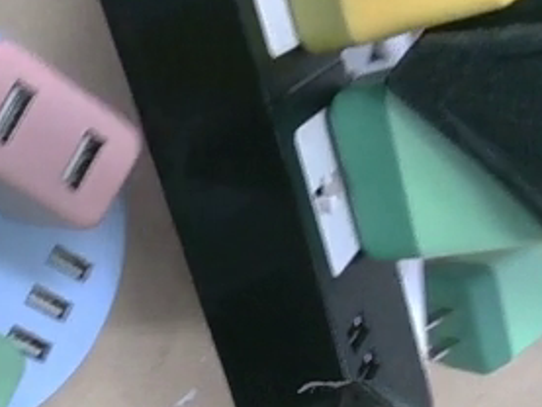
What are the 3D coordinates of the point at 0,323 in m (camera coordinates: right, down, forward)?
(-0.069, 0.030, 0.205)

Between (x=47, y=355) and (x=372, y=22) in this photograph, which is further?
(x=47, y=355)

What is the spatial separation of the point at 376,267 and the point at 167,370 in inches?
3.86

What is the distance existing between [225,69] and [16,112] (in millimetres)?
43

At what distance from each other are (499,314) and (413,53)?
173mm

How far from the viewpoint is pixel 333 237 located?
18.6cm

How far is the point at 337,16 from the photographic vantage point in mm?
177

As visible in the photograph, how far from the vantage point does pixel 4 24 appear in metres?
0.234

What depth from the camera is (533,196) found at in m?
0.172

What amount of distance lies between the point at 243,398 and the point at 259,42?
81mm

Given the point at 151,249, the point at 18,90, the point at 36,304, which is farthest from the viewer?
the point at 151,249

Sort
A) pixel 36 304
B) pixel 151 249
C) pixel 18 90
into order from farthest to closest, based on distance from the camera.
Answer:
pixel 151 249 > pixel 36 304 > pixel 18 90

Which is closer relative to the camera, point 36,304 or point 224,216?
point 224,216

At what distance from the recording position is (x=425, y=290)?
0.330m

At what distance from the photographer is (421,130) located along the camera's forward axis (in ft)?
0.600

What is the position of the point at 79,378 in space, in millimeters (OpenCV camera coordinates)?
(-59, 54, 251)

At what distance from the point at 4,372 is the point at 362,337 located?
0.080 m

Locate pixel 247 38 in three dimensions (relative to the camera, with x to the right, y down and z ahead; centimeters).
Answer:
(-0.5, -3.2, 16.8)

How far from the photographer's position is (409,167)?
0.602ft

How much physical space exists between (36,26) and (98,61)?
0.072 feet

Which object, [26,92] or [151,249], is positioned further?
[151,249]

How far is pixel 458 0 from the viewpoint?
16.8 cm

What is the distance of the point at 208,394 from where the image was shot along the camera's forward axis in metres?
0.280
